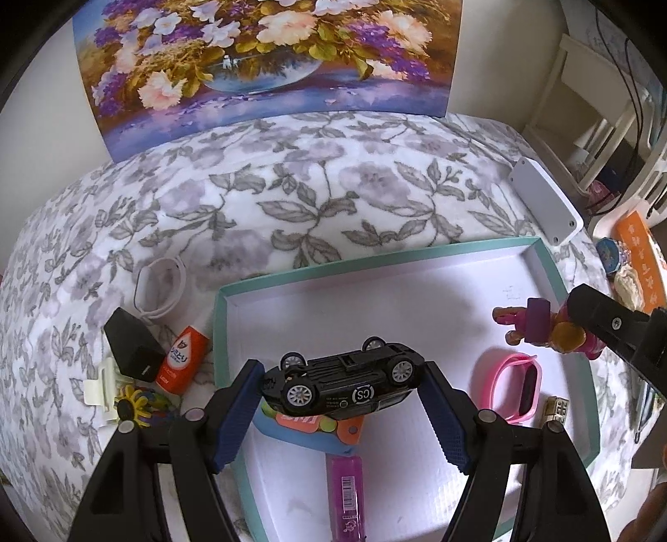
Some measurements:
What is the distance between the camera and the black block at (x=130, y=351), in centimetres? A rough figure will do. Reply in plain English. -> The black block at (x=130, y=351) lies at roughly 13 cm from the camera.
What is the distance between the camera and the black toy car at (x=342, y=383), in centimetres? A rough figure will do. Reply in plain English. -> The black toy car at (x=342, y=383) lies at roughly 10 cm from the camera.
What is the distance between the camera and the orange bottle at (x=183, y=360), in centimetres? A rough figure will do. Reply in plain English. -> The orange bottle at (x=183, y=360) lies at roughly 15 cm from the camera.
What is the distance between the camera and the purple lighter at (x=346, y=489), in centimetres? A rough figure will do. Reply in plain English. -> The purple lighter at (x=346, y=489) lies at roughly 12 cm from the camera.
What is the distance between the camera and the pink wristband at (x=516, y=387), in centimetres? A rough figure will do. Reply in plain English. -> The pink wristband at (x=516, y=387) lies at roughly 15 cm from the camera.
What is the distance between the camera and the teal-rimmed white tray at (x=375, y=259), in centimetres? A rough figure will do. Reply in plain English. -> The teal-rimmed white tray at (x=375, y=259) lies at roughly 18 cm from the camera.
